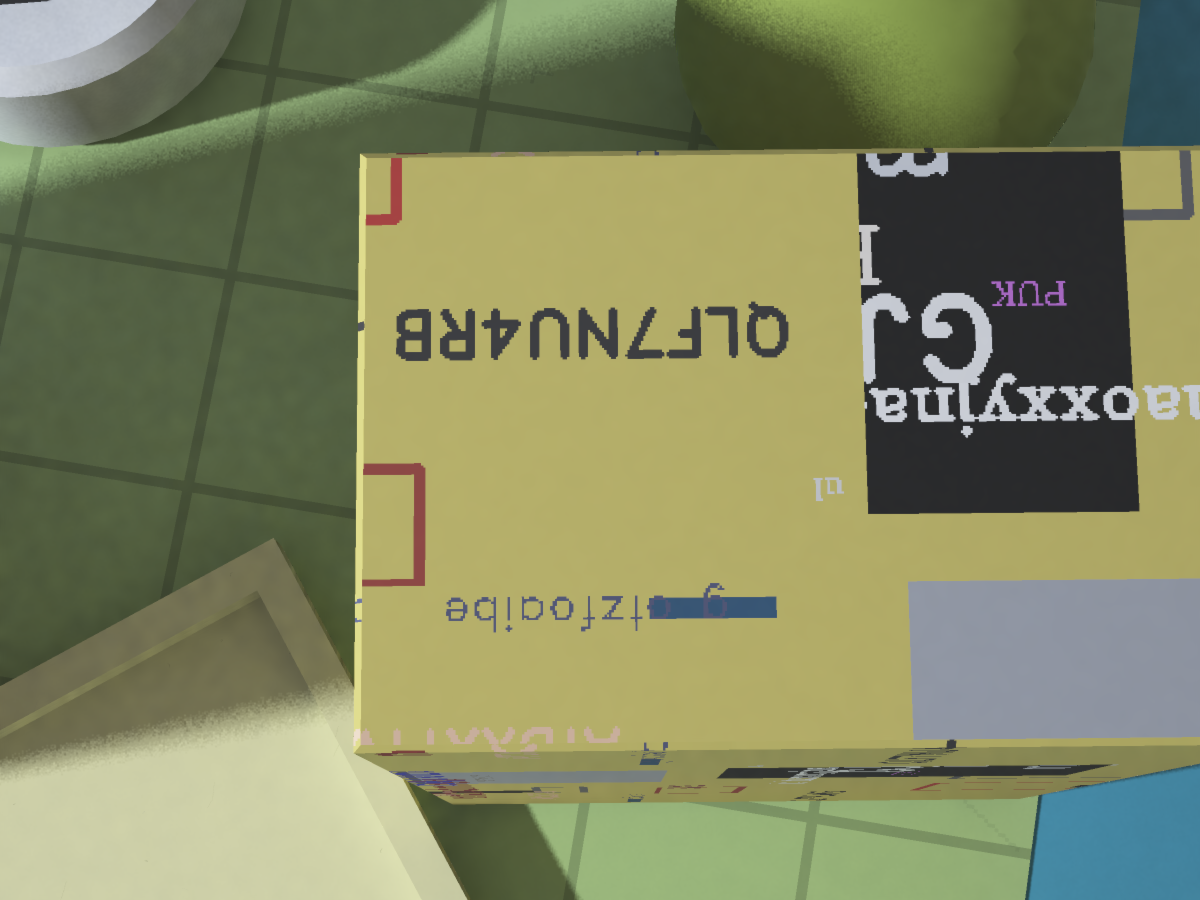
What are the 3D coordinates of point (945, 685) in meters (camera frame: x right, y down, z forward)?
(0.036, 0.025, 0.238)

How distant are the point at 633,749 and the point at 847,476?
3.7 cm

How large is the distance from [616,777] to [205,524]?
0.437 ft

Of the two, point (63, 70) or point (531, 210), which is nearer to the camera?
point (531, 210)

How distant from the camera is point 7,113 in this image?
15.67 inches

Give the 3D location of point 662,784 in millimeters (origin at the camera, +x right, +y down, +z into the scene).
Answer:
(9, 47, 323)

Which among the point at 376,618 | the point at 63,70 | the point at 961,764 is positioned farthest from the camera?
the point at 63,70

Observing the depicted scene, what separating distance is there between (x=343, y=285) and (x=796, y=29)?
10.2 centimetres

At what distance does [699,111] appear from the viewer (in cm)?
38.7

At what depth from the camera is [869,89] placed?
1.179ft

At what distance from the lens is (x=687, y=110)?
0.421 m

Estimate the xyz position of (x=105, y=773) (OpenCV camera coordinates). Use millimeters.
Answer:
(-86, 56, 396)

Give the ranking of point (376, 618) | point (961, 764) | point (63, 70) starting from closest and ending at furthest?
point (376, 618) → point (961, 764) → point (63, 70)

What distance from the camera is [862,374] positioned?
24.5 centimetres

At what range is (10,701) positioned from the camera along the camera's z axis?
1.282 feet

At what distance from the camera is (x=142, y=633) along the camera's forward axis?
0.393 meters

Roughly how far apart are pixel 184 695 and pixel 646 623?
0.178 meters

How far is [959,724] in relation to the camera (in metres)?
0.238

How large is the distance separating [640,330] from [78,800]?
19.1cm

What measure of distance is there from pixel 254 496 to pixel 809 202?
0.184 meters

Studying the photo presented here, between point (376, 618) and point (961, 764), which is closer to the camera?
point (376, 618)

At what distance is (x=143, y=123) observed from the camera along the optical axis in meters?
0.416
